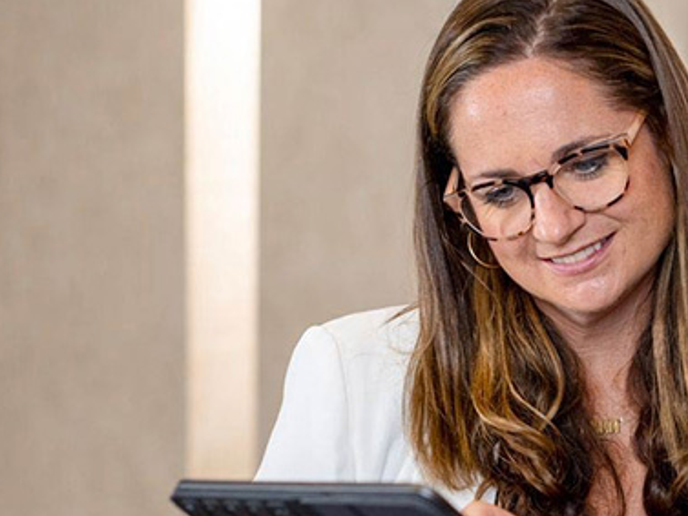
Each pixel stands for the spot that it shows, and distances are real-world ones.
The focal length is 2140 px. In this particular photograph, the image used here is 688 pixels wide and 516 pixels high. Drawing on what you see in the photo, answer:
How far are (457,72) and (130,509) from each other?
102 inches

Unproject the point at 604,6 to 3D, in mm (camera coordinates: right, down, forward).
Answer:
(208, -202, 1714)

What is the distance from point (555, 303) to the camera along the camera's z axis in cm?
168

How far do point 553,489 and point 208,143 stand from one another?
2.49 metres

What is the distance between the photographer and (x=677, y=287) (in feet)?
5.66

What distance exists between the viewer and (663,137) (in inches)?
67.7

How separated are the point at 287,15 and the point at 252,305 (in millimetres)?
537

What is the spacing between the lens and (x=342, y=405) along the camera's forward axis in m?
1.73

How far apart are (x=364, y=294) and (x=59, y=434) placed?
851 mm

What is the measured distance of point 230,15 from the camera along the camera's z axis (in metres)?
4.07

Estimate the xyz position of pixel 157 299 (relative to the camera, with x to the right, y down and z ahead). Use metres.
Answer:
(-0.35, 0.08, 4.13)

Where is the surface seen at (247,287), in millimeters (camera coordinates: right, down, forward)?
(-178, 55, 4049)

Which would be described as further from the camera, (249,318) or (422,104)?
(249,318)

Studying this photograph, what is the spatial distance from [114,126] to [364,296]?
72 cm

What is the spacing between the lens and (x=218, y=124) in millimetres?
4100

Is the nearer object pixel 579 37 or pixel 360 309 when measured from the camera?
pixel 579 37

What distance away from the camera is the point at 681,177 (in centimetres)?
170

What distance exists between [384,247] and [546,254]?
81.4 inches

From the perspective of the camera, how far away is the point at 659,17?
330 centimetres

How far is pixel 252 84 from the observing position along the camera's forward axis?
13.3 feet

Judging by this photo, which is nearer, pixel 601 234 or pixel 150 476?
pixel 601 234
